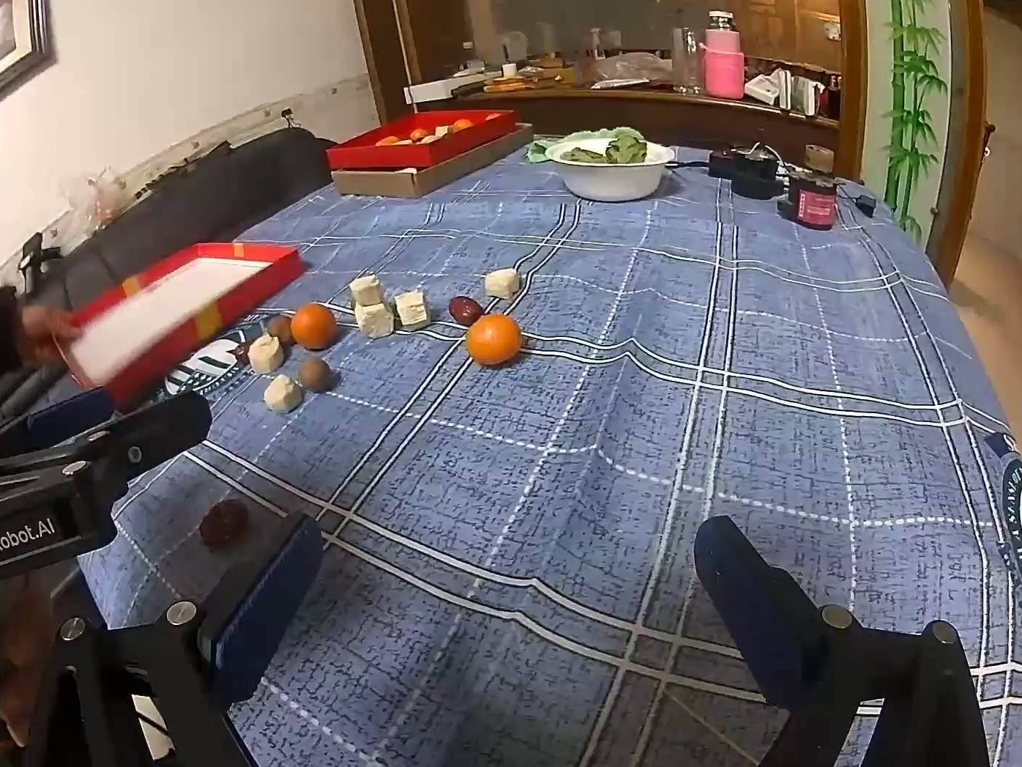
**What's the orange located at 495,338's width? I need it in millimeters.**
About 31 millimeters

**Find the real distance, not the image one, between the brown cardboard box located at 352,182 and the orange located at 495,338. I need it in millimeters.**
About 532 millimeters

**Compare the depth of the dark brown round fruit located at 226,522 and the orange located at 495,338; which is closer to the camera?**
The dark brown round fruit

